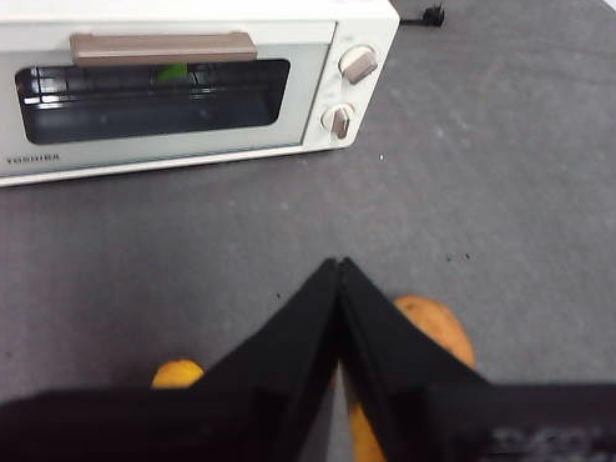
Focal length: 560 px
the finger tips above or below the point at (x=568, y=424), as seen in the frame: Above.
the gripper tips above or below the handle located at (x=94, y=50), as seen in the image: Below.
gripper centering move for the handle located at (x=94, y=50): Left 17.3 centimeters; up 0.5 centimeters.
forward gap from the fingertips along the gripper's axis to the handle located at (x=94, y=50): 30.0 centimeters.
